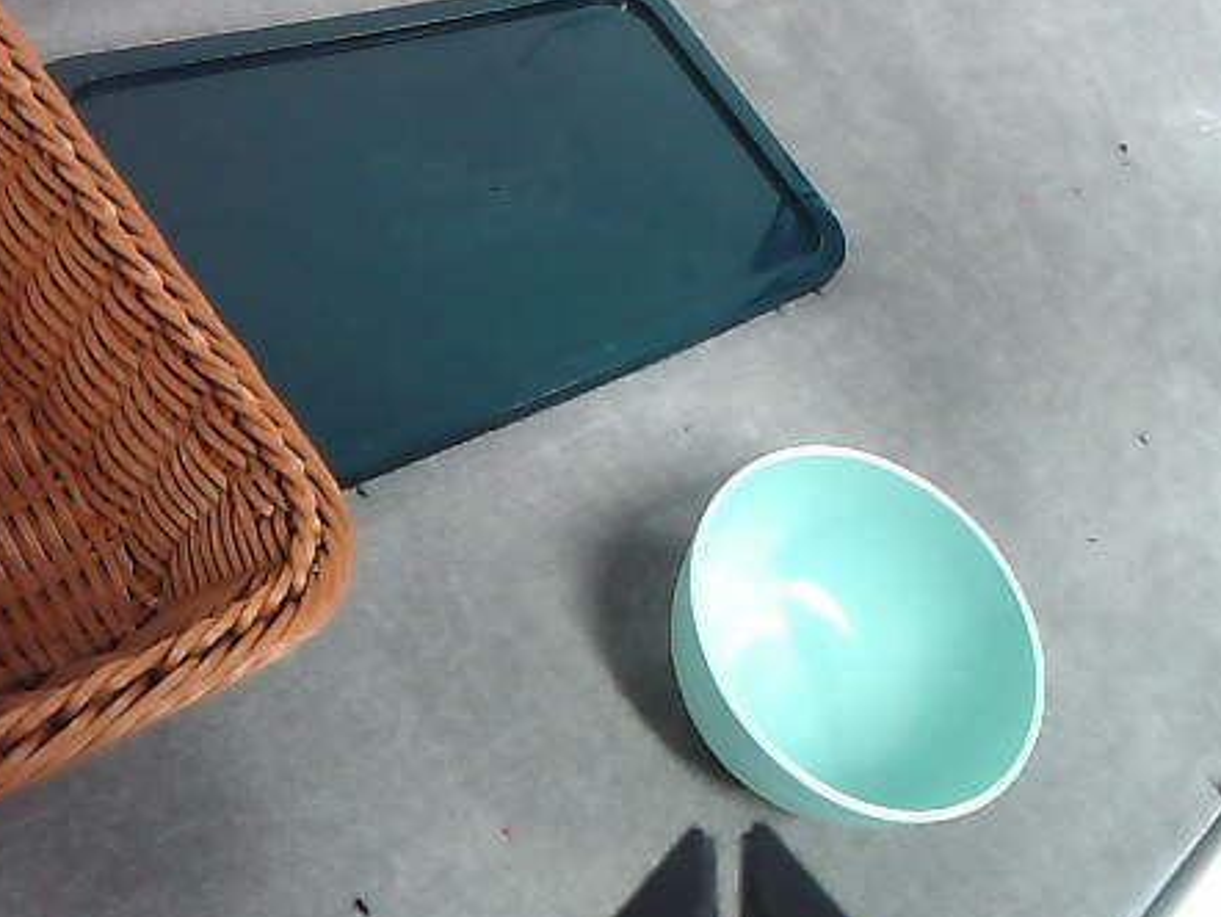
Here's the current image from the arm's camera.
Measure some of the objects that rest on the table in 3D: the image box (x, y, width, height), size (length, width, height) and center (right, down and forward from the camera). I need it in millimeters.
1. mint green bowl: [671, 447, 373, 376]; [124, 119, 46]; [73, 63, 389] mm

